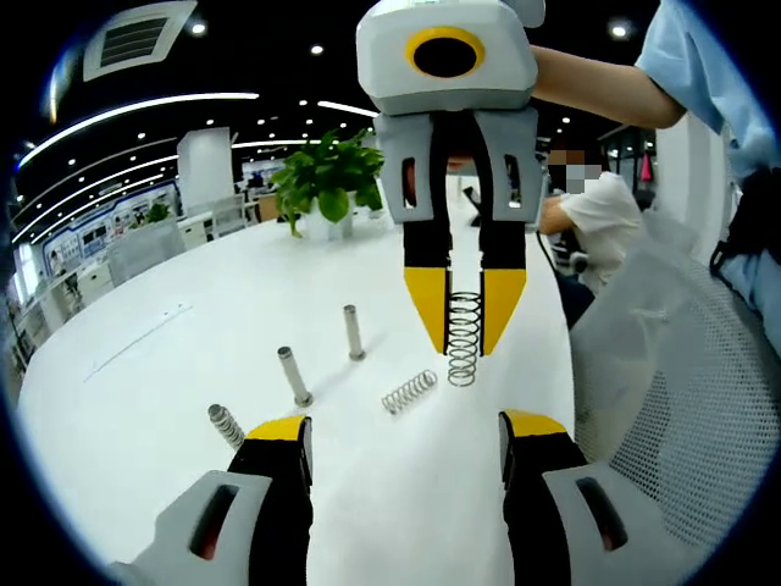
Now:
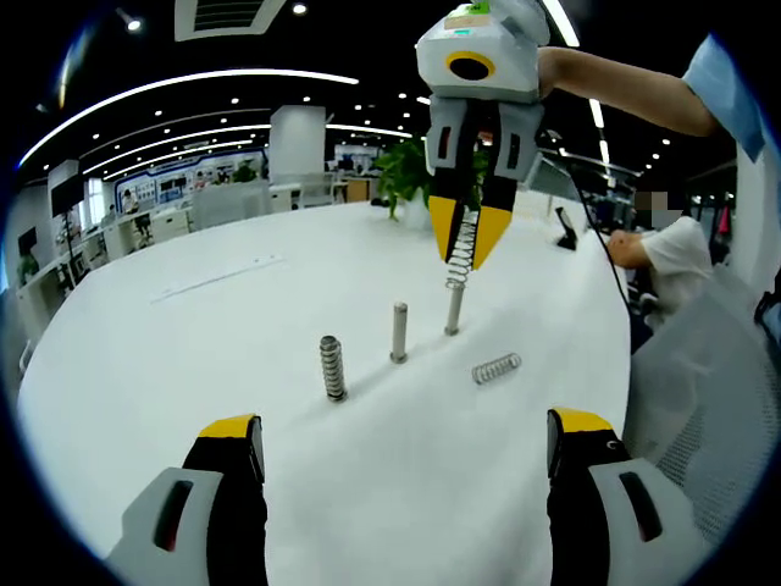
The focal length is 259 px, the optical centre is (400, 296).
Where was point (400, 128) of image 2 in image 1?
[305, 136]
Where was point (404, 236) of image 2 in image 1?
[309, 251]
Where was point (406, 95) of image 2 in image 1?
[307, 101]
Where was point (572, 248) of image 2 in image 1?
hidden
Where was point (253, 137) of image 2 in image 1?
[163, 170]
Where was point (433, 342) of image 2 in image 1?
[338, 373]
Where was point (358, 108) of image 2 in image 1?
[261, 122]
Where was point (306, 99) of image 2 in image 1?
[210, 122]
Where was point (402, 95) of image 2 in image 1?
[302, 102]
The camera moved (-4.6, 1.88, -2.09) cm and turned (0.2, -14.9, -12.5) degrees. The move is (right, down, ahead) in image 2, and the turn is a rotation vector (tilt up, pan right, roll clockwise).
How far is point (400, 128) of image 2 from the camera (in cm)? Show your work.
Same point in image 1: (305, 136)
Lens distortion: too large to triangulate
Depth by eye ≈ 548.2 cm
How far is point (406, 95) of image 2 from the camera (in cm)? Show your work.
Same point in image 1: (307, 101)
Lens distortion: too large to triangulate
Depth by eye ≈ 427.2 cm
